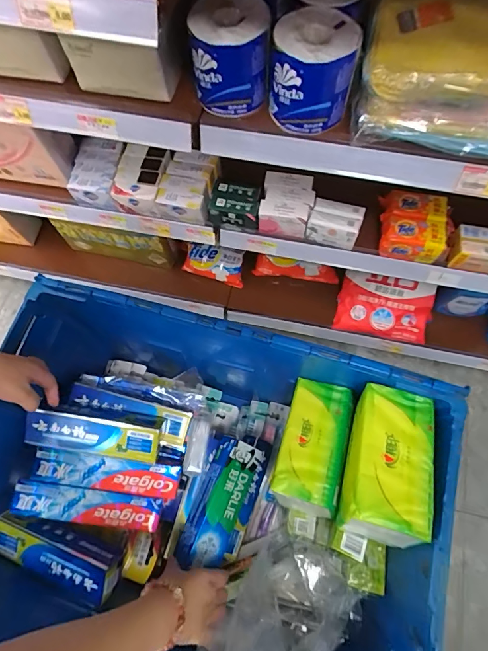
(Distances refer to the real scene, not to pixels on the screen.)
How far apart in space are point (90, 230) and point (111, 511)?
786 mm

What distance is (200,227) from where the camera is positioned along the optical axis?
82.9 centimetres

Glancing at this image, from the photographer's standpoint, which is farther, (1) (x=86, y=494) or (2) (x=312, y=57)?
(1) (x=86, y=494)

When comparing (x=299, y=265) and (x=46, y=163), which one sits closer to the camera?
(x=46, y=163)

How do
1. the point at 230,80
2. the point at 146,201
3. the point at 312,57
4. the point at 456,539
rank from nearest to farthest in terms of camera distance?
the point at 312,57 → the point at 230,80 → the point at 146,201 → the point at 456,539

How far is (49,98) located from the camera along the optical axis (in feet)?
1.94

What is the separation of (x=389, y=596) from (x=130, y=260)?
1055 mm

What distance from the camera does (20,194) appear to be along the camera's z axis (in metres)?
0.88

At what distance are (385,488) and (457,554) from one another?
855 mm

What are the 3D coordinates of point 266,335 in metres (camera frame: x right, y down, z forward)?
(0.028, 0.013, 0.480)

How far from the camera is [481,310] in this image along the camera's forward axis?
1037 millimetres

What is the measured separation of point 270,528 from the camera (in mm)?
626

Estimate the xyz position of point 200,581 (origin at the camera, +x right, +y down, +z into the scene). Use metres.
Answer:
(-0.054, 0.315, 0.466)

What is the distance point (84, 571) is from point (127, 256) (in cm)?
86.9

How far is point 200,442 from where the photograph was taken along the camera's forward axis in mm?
570

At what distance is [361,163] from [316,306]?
60.4cm

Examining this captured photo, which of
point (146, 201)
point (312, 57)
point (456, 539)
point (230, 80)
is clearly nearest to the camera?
point (312, 57)

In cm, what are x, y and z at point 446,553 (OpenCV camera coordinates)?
(21.6, 24.3, 40.3)

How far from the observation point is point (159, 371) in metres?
0.75

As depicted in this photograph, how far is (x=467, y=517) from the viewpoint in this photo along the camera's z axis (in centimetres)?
104.5

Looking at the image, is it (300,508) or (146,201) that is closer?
(300,508)

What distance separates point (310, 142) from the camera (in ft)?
1.81

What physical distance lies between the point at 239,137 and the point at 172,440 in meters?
0.47
